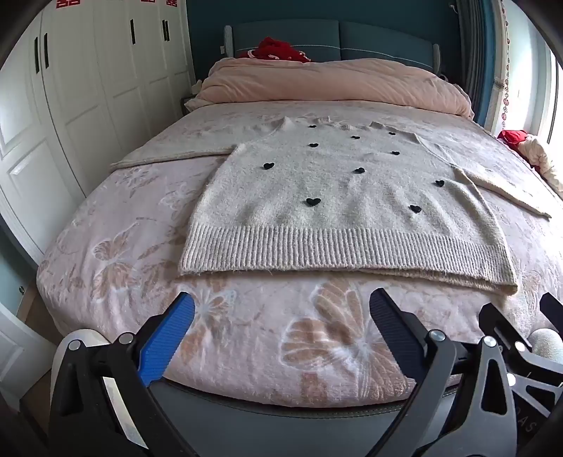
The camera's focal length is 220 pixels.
Query: Tell me how far into the scene the spot at pixel <135, 197> sits, measured from the camera. [m] Roughly is fine.
Result: Approximately 0.34 meters
Query: Can the camera see the sweater right now? Answer yes or no.
Result: Yes
Query: How far off is the bed at pixel <106, 253> from whoever took this picture in m? Roughly is fine.
Result: Approximately 0.24 meters
